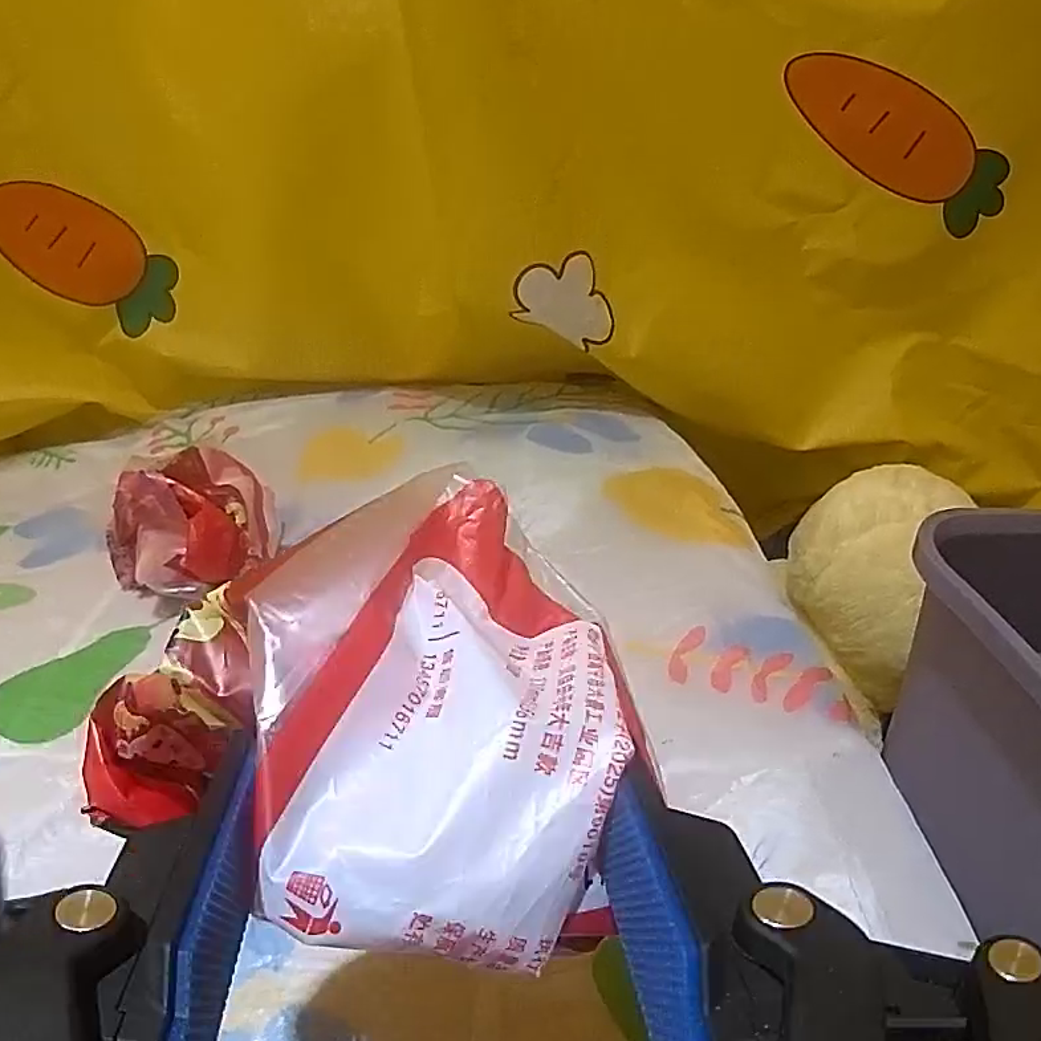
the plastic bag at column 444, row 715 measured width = 0.050 metres.
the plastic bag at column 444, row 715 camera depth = 0.108 metres.
